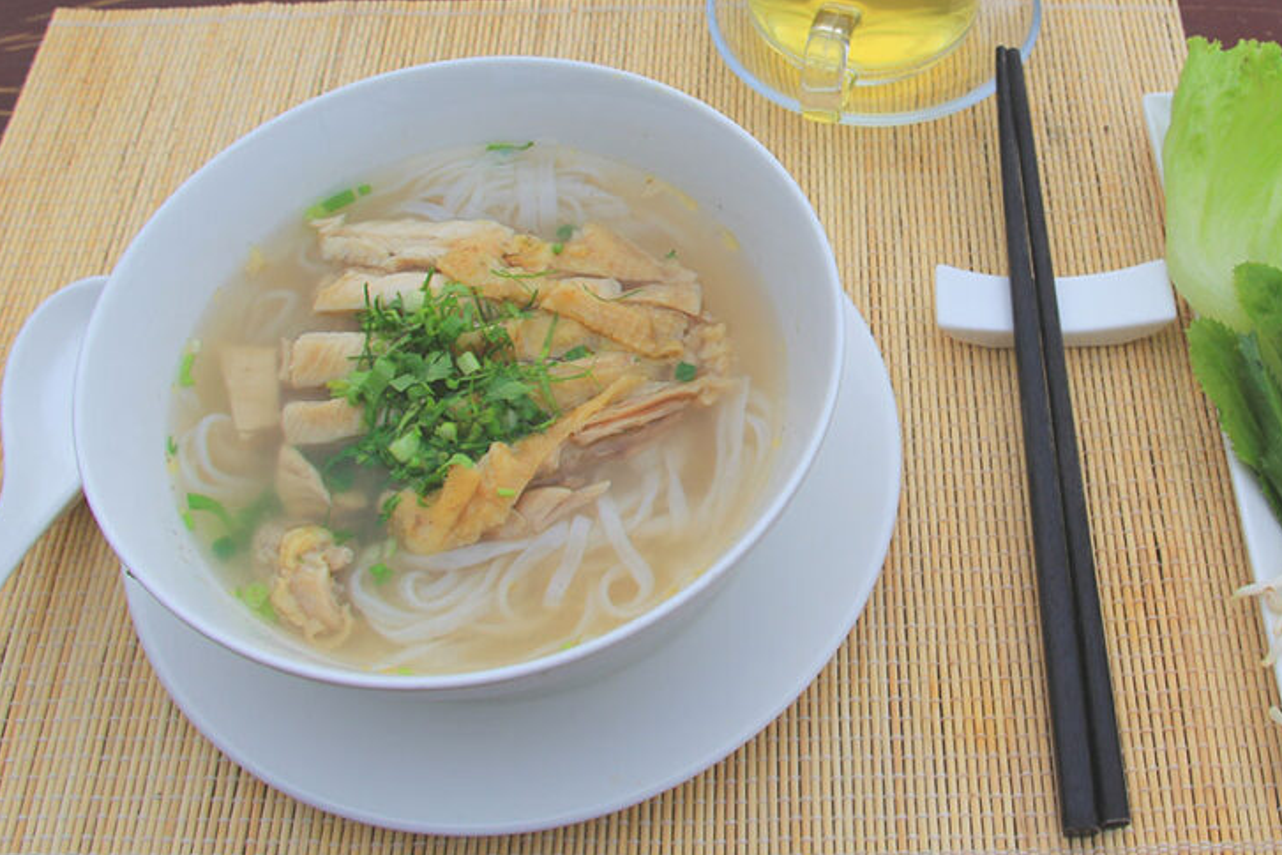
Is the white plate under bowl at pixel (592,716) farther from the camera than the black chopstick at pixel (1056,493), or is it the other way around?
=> The black chopstick.
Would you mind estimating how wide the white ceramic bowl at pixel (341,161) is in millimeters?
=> About 187 mm.
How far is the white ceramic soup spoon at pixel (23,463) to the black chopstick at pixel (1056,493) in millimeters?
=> About 267 mm.
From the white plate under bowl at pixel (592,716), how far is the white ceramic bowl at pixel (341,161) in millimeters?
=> About 161 mm.
